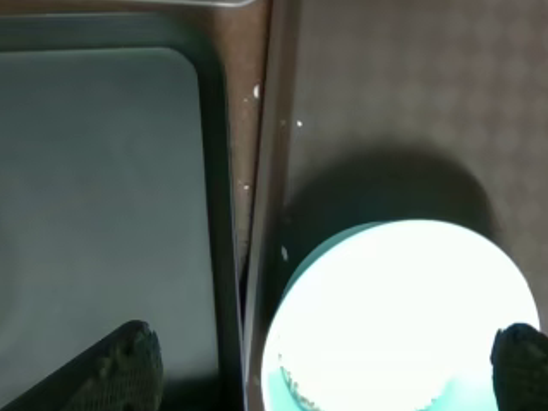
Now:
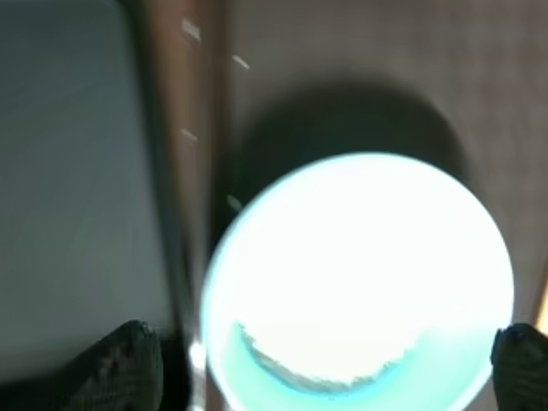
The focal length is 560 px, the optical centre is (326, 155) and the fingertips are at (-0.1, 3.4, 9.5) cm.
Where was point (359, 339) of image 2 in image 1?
[395, 387]
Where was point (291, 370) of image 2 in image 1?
out of view
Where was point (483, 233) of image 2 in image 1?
[511, 286]
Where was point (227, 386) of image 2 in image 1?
out of view
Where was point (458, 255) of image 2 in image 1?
[490, 311]
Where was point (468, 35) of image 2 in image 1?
[503, 108]
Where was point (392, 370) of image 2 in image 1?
out of view
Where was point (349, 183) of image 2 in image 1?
[395, 246]
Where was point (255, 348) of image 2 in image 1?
[296, 392]
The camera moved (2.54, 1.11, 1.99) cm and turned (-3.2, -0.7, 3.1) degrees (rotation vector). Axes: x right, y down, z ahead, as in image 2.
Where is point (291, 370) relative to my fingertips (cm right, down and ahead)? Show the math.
Same point in image 1: out of view, so can't triangulate
Depth by eye ~ 24.5 cm
Right of the camera = (x - centre x) * depth / focal length = (291 - 326) * 24.5 / 560 = -1.5 cm
Down from the camera = (y - centre y) * depth / focal length = (370 - 155) * 24.5 / 560 = 9.4 cm
Offset = (right, down, depth) - fingertips = (-1.5, 9.4, 24.5) - (-0.1, 3.4, 9.5) = (-1.4, 6.0, 15.0) cm
If I closed now, would that point be between the fingertips? no
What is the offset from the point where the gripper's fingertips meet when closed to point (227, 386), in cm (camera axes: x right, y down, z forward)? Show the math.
Same point in image 1: out of view, so can't triangulate
Depth by eye ~ 21.2 cm
Right of the camera = (x - centre x) * depth / focal length = (227 - 326) * 21.2 / 560 = -3.7 cm
Down from the camera = (y - centre y) * depth / focal length = (386 - 155) * 21.2 / 560 = 8.7 cm
Offset = (right, down, depth) - fingertips = (-3.7, 8.7, 21.2) - (-0.1, 3.4, 9.5) = (-3.6, 5.3, 11.7) cm
If I closed now, would that point be between the fingertips? no
